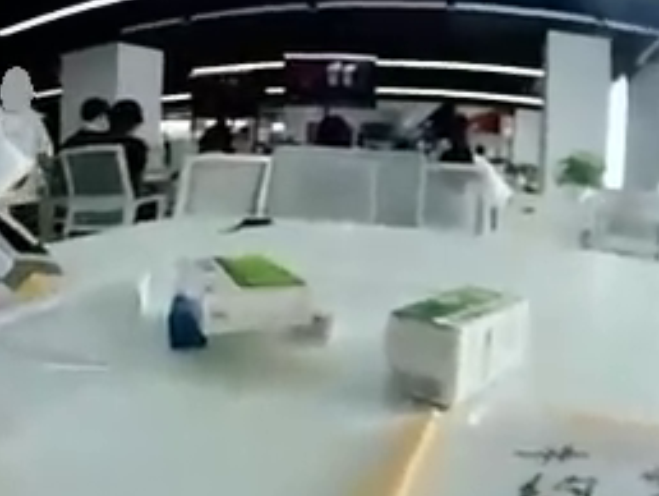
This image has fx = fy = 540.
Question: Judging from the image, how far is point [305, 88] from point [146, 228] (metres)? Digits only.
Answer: 2.75

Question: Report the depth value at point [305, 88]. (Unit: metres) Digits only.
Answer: 3.63

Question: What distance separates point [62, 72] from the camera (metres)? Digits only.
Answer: 4.60

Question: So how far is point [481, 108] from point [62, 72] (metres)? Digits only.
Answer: 4.21

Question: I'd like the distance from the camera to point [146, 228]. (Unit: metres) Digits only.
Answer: 1.11

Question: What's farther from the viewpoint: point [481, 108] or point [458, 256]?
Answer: point [481, 108]

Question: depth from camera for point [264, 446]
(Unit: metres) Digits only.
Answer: 0.27

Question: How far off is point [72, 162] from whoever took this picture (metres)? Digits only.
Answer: 2.98

